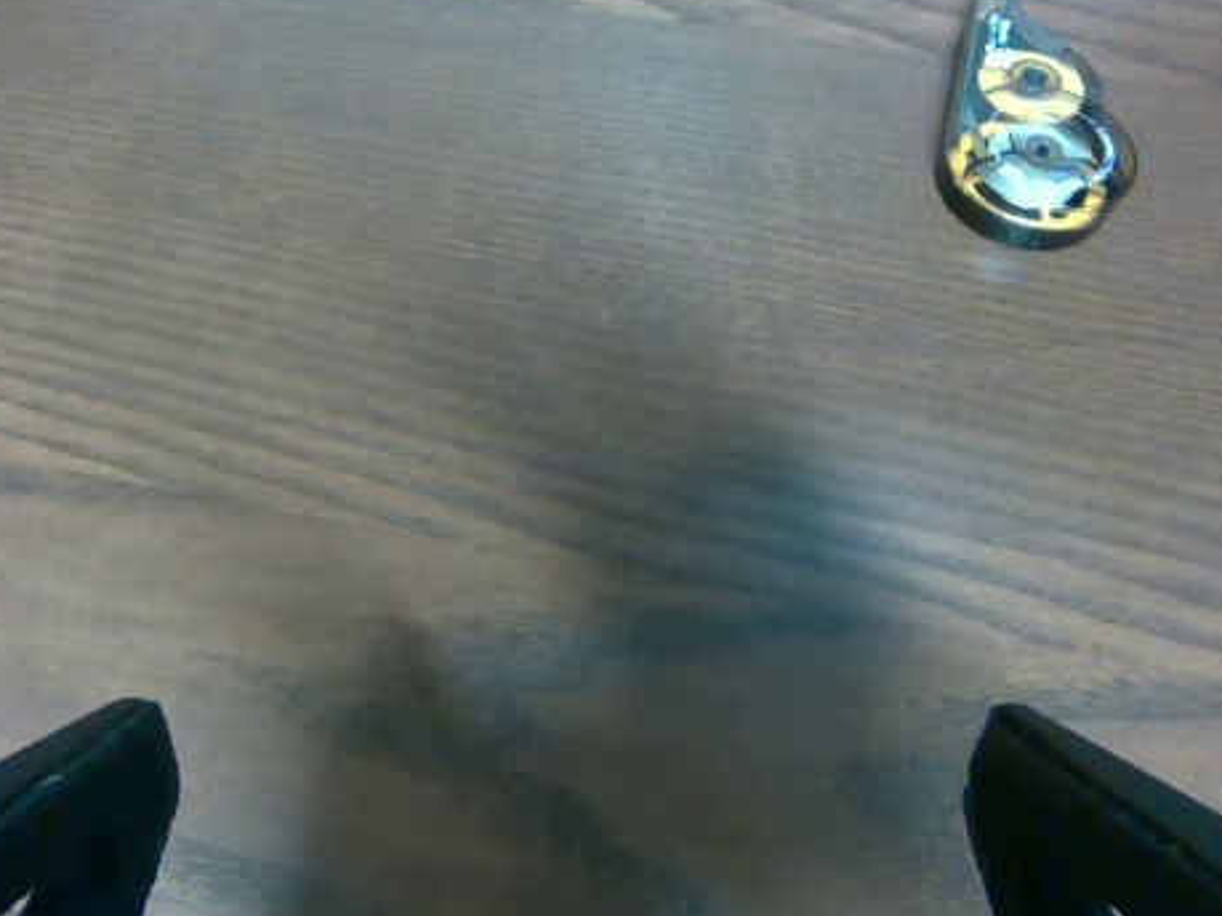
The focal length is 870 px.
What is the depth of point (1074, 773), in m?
0.077
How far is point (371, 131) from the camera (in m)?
0.246
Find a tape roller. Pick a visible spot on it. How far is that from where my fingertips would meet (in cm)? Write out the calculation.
Where the fingertips would meet: at (557, 749), depth ≈ 9.5 cm
Tape roller: at (1034, 153), depth ≈ 22.5 cm
Forward = object depth - fingertip depth = 22.5 - 9.5 = 13.0 cm
Right of the fingertips ≈ 12.4 cm
Down from the fingertips ≈ -11.0 cm
Distance = sqrt(forward^2 + right^2 + down^2) = sqrt(13.0^2 + 12.4^2 + (-11.0)^2) = 21.1 cm
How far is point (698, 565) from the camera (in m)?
0.186
